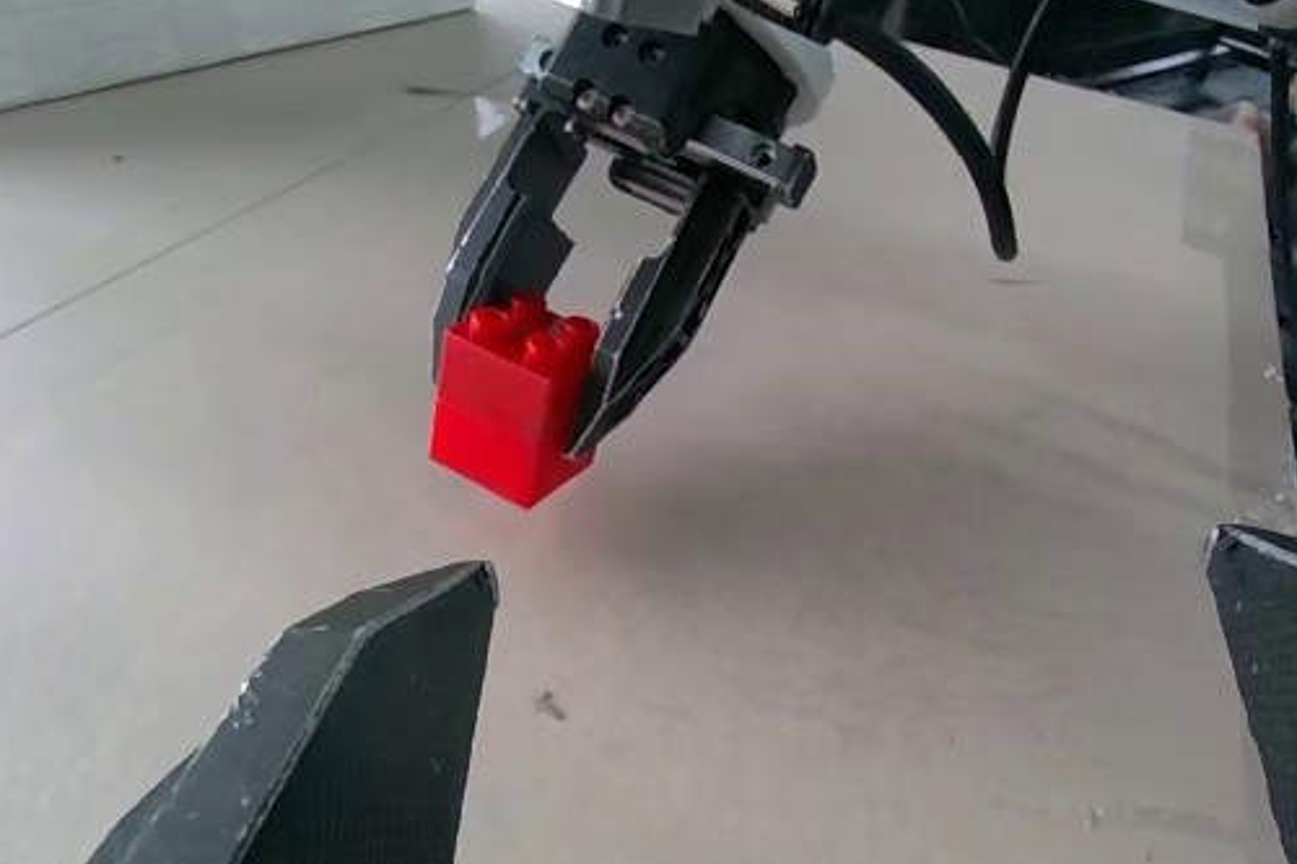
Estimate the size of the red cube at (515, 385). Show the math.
Physical size ≈ 5.2 cm
Edge pixels: (505, 500), (523, 299)
Apparent size = √((523 − 505)² + (500 − 299)²) = 202 px
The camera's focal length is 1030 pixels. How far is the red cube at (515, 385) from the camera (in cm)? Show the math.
Distance = focal length × physical size ÷ apparent size = 1030 × 5.2 ÷ 202 = 26.5 cm
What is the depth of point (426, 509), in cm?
27.2
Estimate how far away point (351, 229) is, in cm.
38.7
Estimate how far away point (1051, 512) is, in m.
0.30
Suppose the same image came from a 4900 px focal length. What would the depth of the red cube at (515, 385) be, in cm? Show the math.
Distance = focal length × physical size ÷ apparent size = 4900 × 5.2 ÷ 202 = 126.1 cm
